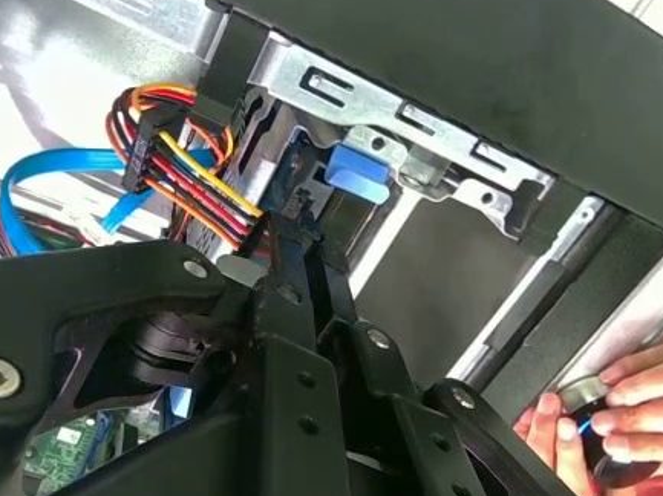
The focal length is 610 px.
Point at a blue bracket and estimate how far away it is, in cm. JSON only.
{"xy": [359, 173], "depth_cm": 15.5}
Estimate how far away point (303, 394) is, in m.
0.09
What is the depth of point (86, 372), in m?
0.10
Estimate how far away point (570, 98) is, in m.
0.14
